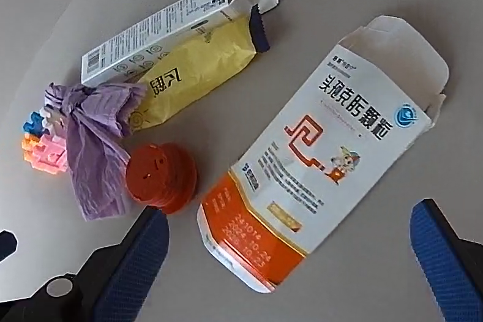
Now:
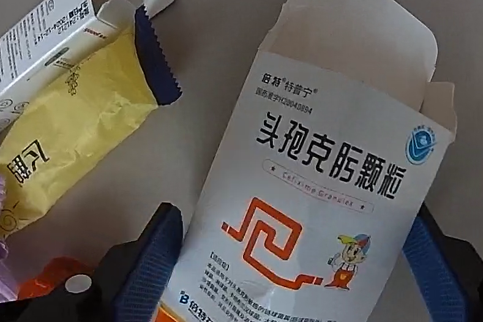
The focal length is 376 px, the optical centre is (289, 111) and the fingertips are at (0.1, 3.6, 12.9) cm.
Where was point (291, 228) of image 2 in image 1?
[317, 130]
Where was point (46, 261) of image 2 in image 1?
[159, 143]
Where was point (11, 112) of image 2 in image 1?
[158, 56]
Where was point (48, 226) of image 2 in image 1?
[163, 129]
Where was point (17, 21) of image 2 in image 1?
[176, 1]
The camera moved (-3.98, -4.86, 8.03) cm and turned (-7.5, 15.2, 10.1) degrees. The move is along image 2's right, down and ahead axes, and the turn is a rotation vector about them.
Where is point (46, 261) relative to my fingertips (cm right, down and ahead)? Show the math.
Same point in image 1: (159, 143)
Lens distortion: too large to triangulate
Depth ≈ 13.4 cm
Right of the camera ≈ -11.0 cm
Down from the camera ≈ 6.8 cm
From the fingertips = (right, down, depth) - fingertips = (-11.0, 6.8, 13.4) - (0.1, 3.6, 12.9) = (-11.1, 3.2, 0.5) cm
Would closing now pinch that exact spot? no
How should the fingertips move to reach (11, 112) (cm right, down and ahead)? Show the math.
Same point in image 1: (158, 56)
Lens distortion: significant, but it mostly cancels in the depth
Corrected for the turn = (158, 56) rotated by (7.5, -15.2, -10.1) degrees = (12, 30)
Parallax in y = 30 - 112 = -82 px
Pixels from centre = 30 - 111 = -81 px
Depth = (focal length · move down - pixels from centre · move ahead) / parallax = (376 · (-4.86) - (-81) · 8.03) / (-82) = (-1827.36 - (-650.43)) / (-82) = -1176.93 / (-82) = 14.4 cm
Right of the camera ≈ -13.3 cm
Down from the camera ≈ 0.0 cm
From the fingertips = (right, down, depth) - fingertips = (-13.3, 0.0, 14.4) - (0.1, 3.6, 12.9) = (-13.4, -3.6, 1.5) cm
Would closing now pinch that exact spot? no
